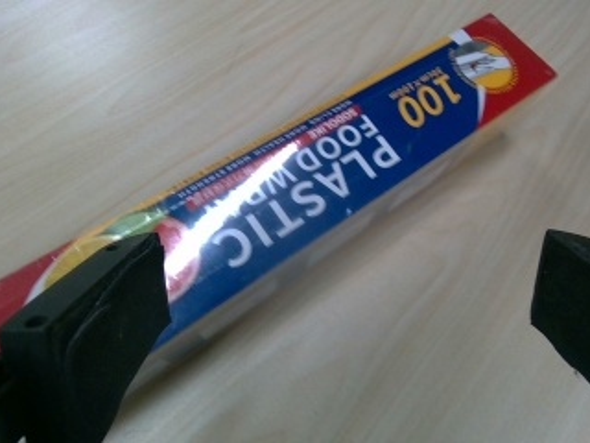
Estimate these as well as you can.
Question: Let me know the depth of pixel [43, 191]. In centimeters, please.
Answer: 20.4cm.

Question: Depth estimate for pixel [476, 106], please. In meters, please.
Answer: 0.185m.

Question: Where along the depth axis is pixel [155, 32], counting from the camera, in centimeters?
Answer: 25.2cm.

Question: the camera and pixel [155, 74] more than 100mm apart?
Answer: Yes.

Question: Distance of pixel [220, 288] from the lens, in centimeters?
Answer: 14.1cm.

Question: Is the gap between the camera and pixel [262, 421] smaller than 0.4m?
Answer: Yes.

